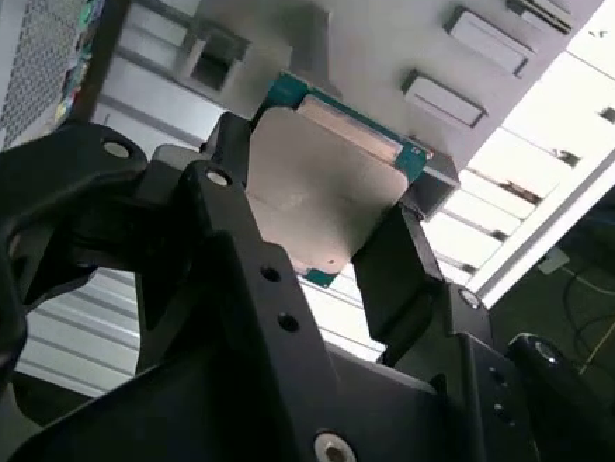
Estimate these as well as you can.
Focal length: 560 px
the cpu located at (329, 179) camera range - 142mm
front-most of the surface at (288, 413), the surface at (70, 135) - the surface at (288, 413)
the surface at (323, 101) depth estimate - 133mm
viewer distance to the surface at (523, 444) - 83mm
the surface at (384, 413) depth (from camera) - 83mm
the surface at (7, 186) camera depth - 79mm
